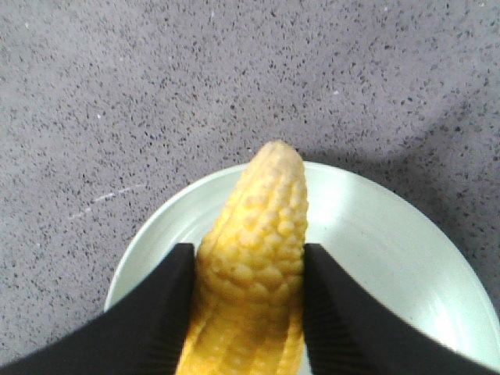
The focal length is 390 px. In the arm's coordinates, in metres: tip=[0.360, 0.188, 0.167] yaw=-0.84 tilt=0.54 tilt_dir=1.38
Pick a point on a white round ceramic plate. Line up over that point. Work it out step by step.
White round ceramic plate: at (379, 237)
Going straight down, the gripper lands at: (250, 273)
Error right in the image ≈ 0.038 m
Error up in the image ≈ 0.005 m
Image right, in the arm's axes = (cos(yaw), sin(yaw)) = (cos(-0.84), sin(-0.84)) = (0.667, -0.745)
Image up, in the arm's axes = (-sin(yaw), cos(yaw)) = (0.745, 0.667)
Move = error right × image right + error up × image up = 0.038 × (0.667, -0.745) + 0.005 × (0.745, 0.667) = (0.029, -0.025) m
Target = tip + move = (0.360, 0.188) + (0.029, -0.025) = (0.389, 0.163) m
Distance to move = √(0.029² + (-0.025)²) = 0.038 m
Lined up before the move (within 0.02 m)? 0.038 ≥ 0.02, so no
